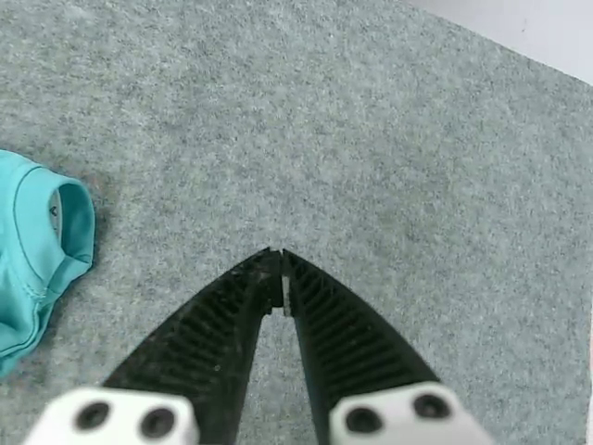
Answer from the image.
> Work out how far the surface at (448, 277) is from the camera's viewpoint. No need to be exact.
about 343 mm
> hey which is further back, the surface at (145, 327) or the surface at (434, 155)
the surface at (434, 155)
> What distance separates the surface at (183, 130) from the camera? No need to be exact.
about 280 mm
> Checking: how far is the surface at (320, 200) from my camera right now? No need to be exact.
about 310 mm
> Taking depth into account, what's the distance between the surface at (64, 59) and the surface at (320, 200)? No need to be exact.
about 189 mm
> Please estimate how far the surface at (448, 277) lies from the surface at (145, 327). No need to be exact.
about 234 mm
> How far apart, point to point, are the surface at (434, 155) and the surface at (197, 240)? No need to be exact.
about 207 mm
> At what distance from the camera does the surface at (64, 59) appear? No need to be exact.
about 259 mm
